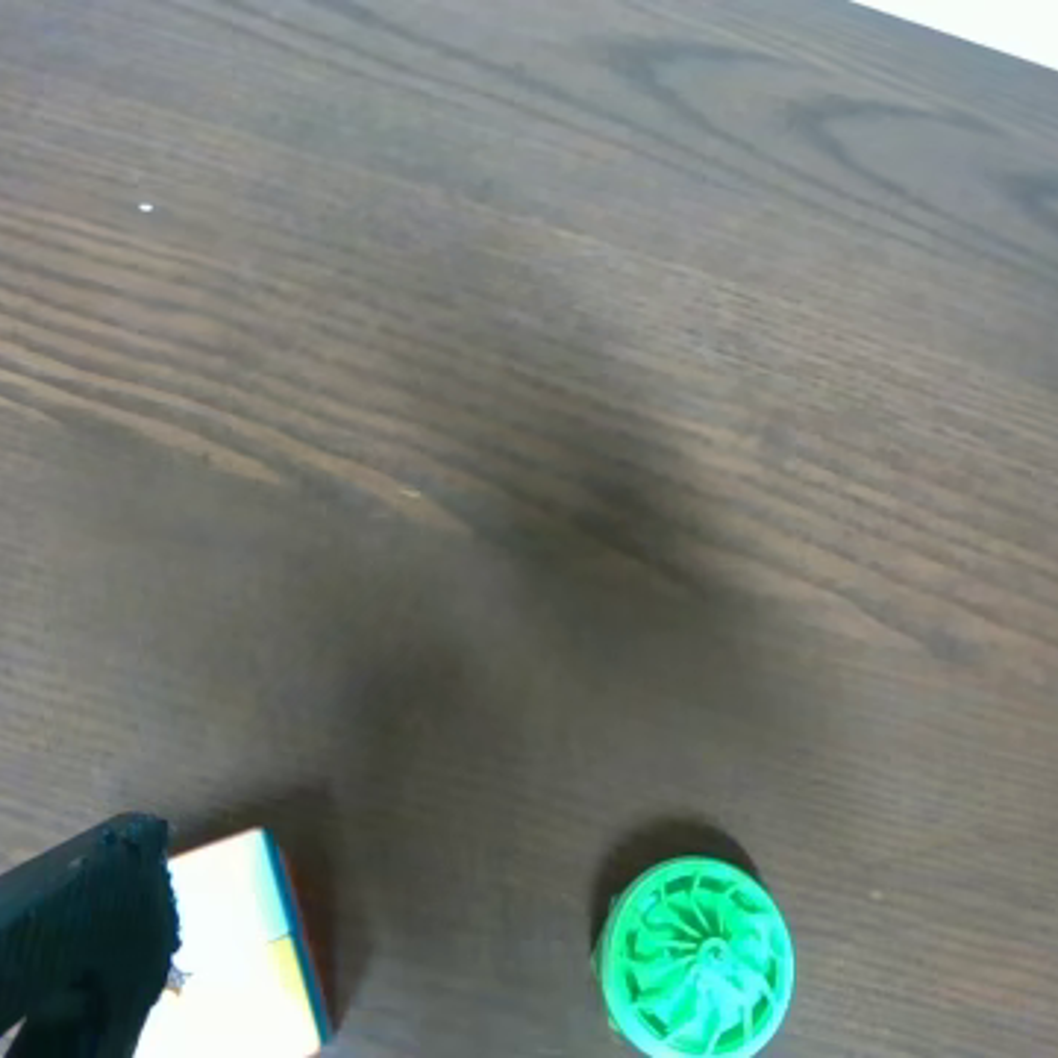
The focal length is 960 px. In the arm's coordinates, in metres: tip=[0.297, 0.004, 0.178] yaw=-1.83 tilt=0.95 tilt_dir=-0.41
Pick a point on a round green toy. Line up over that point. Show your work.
Round green toy: at (697, 959)
Spot straight below the gripper: (458, 966)
Offset right in the image: about 0.061 m
Offset up in the image: about 0.002 m
Image right, in the arm's axes = (cos(yaw), sin(yaw)) = (cos(-1.83), sin(-1.83)) = (-0.256, -0.967)
Image up, in the arm's axes = (-sin(yaw), cos(yaw)) = (0.967, -0.256)
Move = offset right * image right + offset up * image up = 0.061 * (-0.256, -0.967) + 0.002 * (0.967, -0.256) = (-0.014, -0.059) m
Target = tip + move = (0.297, 0.004) + (-0.014, -0.059) = (0.283, -0.055) m
Distance to move = sqrt((-0.014)^2 + (-0.059)^2) = 0.061 m
Lined up already (within 0.02 m)? 0.061 >= 0.02, so no
